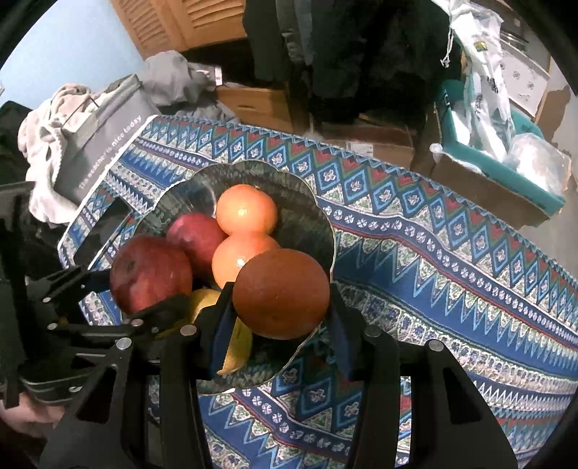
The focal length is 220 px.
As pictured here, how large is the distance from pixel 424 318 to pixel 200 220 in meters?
0.236

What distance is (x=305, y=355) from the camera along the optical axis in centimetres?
17.2

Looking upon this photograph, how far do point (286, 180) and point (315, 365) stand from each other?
6.94 inches

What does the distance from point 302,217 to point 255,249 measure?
0.062 m

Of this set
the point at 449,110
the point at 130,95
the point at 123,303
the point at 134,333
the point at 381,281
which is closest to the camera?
the point at 134,333

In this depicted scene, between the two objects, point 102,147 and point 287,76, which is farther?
point 287,76

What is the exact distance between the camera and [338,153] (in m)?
0.258

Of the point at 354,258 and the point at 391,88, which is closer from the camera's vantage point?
the point at 354,258

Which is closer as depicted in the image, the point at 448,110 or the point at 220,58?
the point at 448,110

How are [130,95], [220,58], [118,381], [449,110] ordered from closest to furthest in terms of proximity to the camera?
[118,381] → [449,110] → [130,95] → [220,58]

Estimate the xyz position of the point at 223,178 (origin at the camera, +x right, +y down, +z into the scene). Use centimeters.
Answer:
(-7.0, -6.9, 26.7)

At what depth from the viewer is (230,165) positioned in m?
0.250

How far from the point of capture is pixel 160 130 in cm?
39.0

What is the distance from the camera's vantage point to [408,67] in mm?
317

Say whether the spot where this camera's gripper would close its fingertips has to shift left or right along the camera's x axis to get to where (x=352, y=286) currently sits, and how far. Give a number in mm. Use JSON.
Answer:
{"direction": "right", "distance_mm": 63}

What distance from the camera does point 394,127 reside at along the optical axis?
562 millimetres

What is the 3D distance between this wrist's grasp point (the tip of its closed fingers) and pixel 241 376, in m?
0.086

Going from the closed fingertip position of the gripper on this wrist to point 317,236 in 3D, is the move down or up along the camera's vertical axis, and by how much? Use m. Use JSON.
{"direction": "up", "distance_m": 0.034}

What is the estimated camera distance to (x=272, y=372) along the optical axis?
0.452 feet

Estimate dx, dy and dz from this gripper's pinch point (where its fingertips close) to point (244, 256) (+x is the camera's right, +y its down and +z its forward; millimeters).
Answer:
(-29, -18, 49)

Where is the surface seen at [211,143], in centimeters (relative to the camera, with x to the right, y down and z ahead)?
(-10.9, -14.4, 32.6)

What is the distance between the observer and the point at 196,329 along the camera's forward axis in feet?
0.244

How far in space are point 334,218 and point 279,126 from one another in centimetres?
65.7

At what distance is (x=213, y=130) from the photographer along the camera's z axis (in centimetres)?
33.2

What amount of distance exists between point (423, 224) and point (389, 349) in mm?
163

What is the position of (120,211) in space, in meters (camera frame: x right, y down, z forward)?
(-0.284, -0.040, 0.324)

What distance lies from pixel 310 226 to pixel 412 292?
113mm
